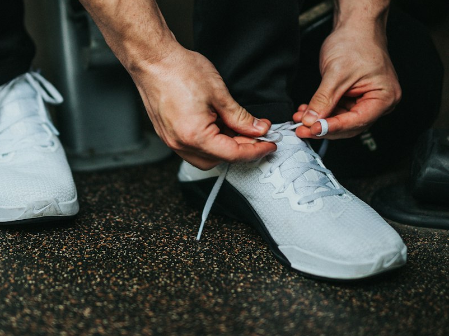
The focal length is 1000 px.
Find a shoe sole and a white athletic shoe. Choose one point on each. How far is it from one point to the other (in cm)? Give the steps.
Shoe sole: pixel (252, 219), depth ≈ 96.8 cm
White athletic shoe: pixel (298, 211), depth ≈ 91.4 cm
Difference across the image ≈ 4.0 cm
Depth difference = 96.8 - 91.4 = 5.4 cm
Total distance = √(difference across the image² + depth difference²) = √(4.0² + 5.4²) = 6.7 cm
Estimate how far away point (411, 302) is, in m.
0.863
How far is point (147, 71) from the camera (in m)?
0.924
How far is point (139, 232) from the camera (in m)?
0.993
